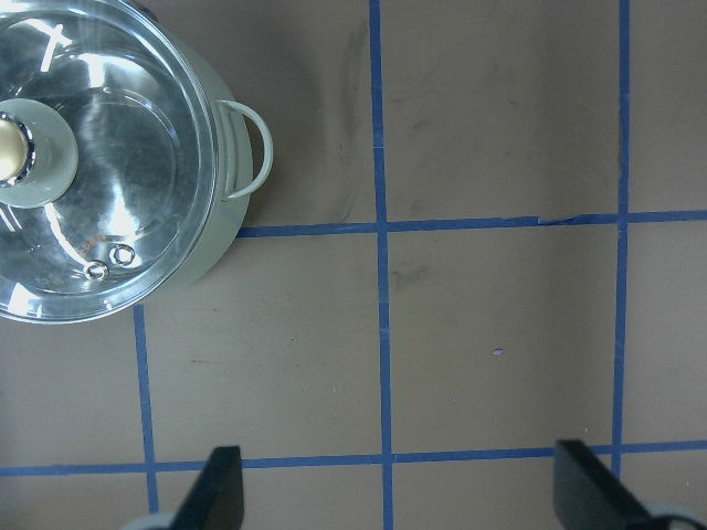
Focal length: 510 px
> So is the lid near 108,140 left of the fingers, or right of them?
Left!
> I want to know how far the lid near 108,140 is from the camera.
15.4 inches or so.
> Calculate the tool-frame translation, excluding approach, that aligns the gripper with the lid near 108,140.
Move 8.0 inches to the left and 5.2 inches up.
